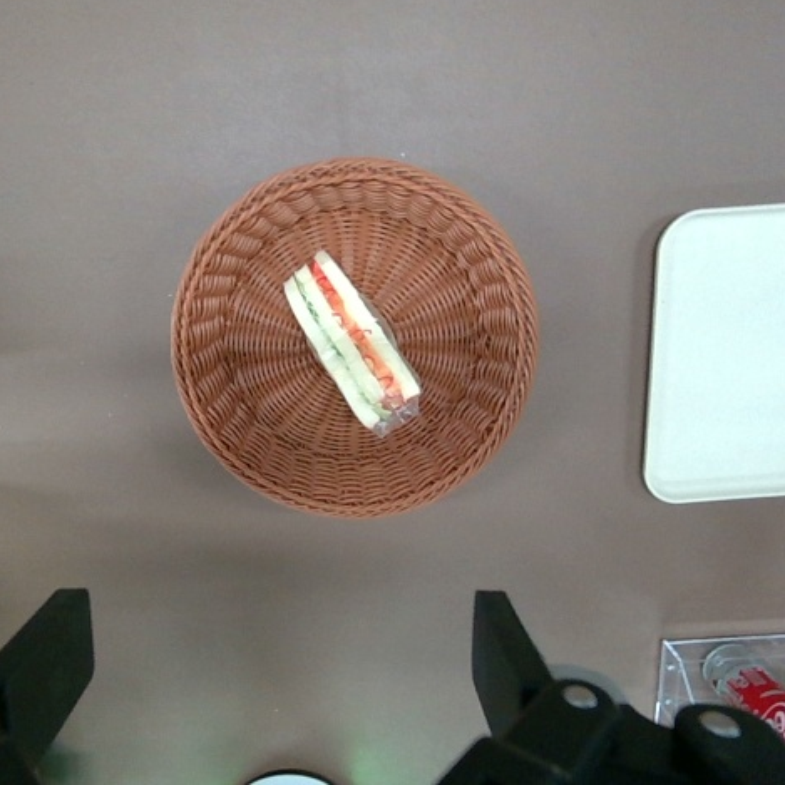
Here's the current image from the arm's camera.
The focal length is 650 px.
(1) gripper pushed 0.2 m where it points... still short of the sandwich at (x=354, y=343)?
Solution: yes
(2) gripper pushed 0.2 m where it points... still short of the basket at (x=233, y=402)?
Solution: yes
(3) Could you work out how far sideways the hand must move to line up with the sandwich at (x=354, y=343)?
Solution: right 27 mm
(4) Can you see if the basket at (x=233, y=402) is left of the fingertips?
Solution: yes
